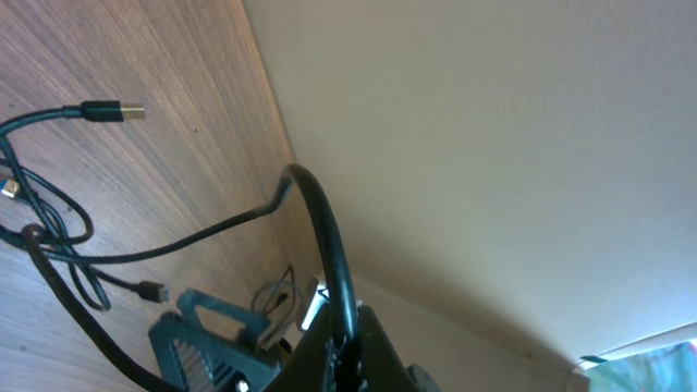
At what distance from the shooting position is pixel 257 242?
723 millimetres

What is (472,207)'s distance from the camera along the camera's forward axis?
1.903 feet

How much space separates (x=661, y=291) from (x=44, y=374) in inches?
32.78

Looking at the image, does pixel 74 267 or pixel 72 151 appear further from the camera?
pixel 74 267

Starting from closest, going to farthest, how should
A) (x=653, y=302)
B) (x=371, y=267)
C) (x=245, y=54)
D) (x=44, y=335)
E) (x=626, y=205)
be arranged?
(x=44, y=335) → (x=626, y=205) → (x=245, y=54) → (x=653, y=302) → (x=371, y=267)

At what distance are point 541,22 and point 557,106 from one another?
0.095 meters

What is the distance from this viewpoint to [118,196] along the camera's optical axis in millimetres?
412

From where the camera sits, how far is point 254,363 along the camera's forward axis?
20.9cm

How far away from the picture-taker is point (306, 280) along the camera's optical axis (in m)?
1.038

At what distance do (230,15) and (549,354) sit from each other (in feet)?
3.336

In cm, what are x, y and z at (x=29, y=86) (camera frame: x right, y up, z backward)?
(-27.6, 9.5, -30.2)

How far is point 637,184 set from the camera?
403 millimetres

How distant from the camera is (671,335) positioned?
599 millimetres

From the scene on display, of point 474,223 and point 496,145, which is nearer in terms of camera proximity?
point 496,145

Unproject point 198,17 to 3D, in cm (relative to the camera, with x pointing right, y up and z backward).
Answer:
(-18.2, 21.6, -42.3)

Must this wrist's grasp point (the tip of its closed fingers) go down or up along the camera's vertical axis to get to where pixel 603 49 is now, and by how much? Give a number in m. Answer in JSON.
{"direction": "up", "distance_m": 0.165}

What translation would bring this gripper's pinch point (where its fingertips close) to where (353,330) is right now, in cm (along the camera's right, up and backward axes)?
(0.2, 0.4, 1.7)

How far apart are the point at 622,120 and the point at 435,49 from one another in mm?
204

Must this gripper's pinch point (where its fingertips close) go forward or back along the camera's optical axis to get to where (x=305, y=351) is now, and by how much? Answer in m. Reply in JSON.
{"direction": "back", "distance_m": 0.028}

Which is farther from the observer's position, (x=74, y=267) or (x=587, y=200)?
(x=587, y=200)

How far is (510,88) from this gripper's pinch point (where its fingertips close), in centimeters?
37.2

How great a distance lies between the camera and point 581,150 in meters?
0.403

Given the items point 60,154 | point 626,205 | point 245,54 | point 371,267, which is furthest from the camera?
point 371,267

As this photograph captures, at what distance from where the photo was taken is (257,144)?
61.1 centimetres

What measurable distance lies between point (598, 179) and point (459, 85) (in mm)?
203

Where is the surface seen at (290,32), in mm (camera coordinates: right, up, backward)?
(-80, 224, -478)

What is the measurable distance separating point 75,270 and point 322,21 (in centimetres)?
41.2
